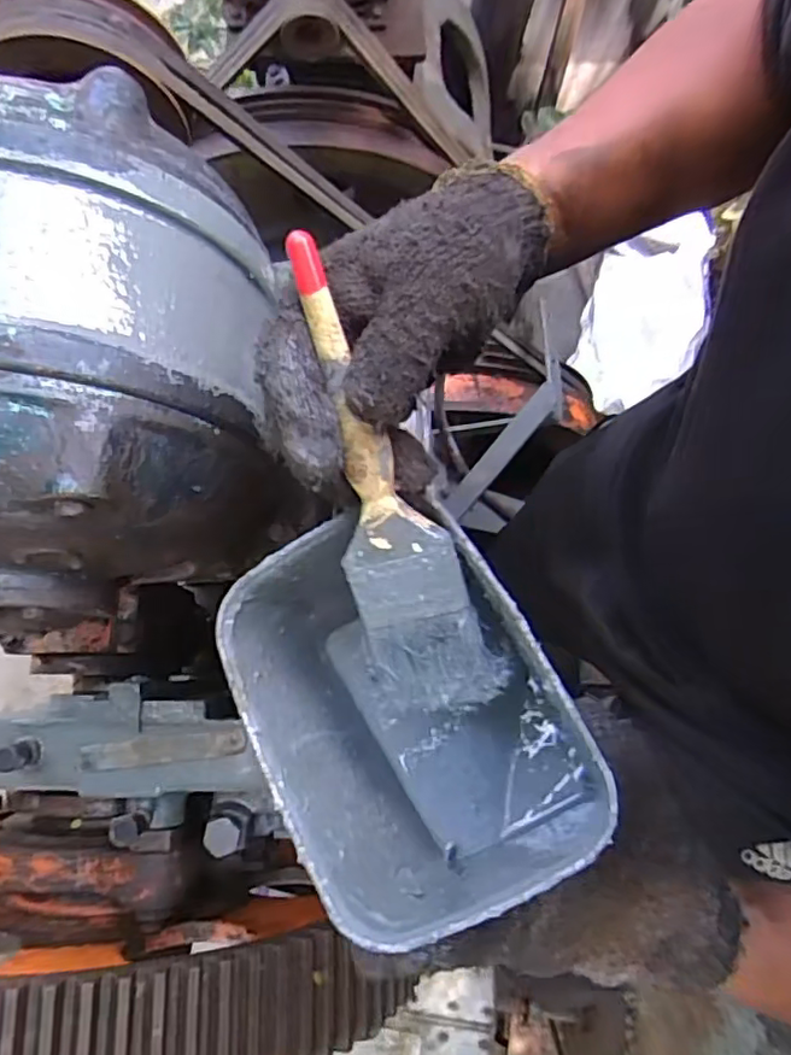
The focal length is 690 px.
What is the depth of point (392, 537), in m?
0.273
